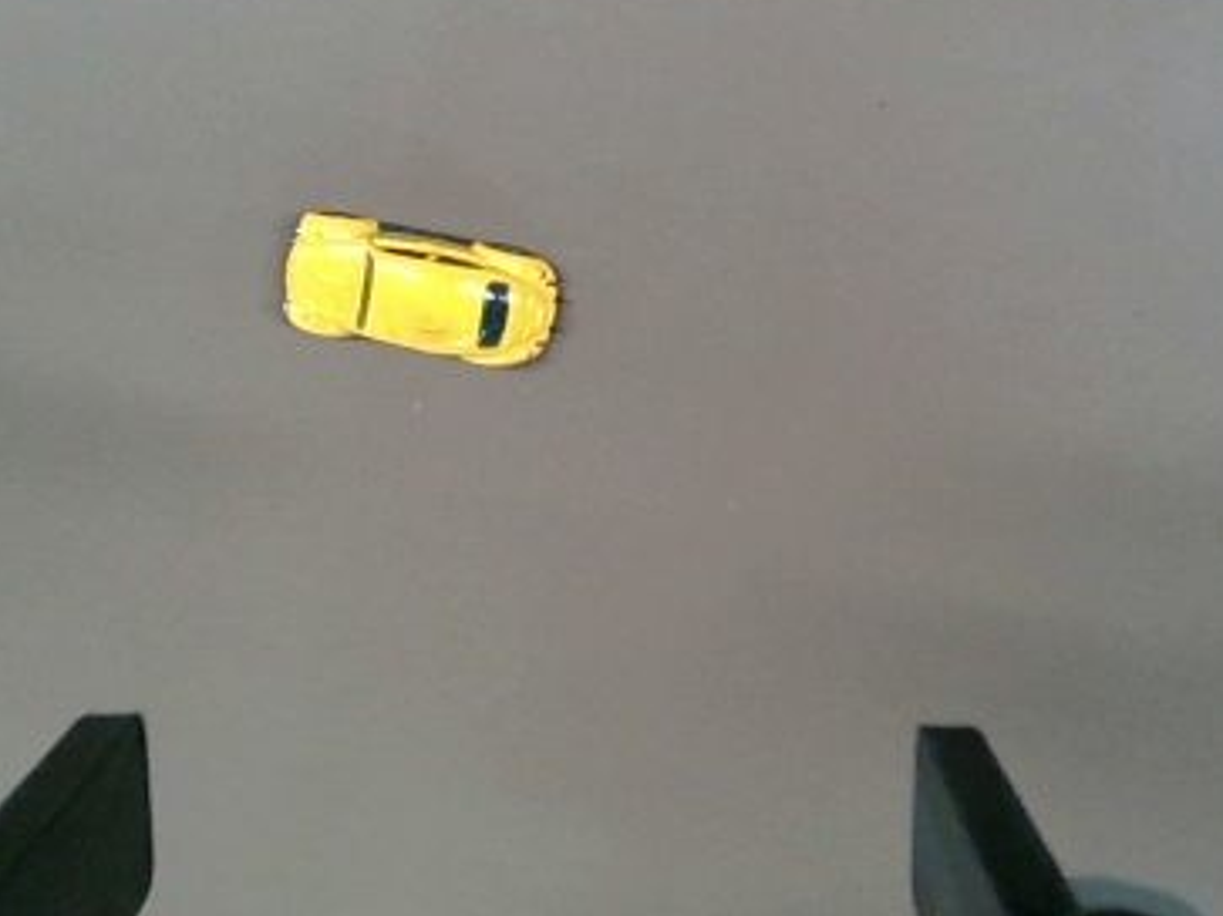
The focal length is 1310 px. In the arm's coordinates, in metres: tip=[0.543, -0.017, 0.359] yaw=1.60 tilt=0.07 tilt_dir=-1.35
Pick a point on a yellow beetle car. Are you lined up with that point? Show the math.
Yellow beetle car: pixel (362, 274)
Spot straight below the gripper: (657, 309)
Error right in the image: about -0.110 m
Error up in the image: about 0.019 m
Image right, in the arm's axes = (cos(yaw), sin(yaw)) = (cos(1.60), sin(1.60)) = (-0.029, 1.000)
Image up, in the arm's axes = (-sin(yaw), cos(yaw)) = (-1.000, -0.029)
Move = error right * image right + error up * image up = -0.110 * (-0.029, 1.000) + 0.019 * (-1.000, -0.029) = (-0.016, -0.111) m
Target = tip + move = (0.543, -0.017) + (-0.016, -0.111) = (0.527, -0.128) m
Length of the move = sqrt((-0.016)^2 + (-0.111)^2) = 0.112 m
Lined up (within 0.02 m)? 0.112 >= 0.02, so no
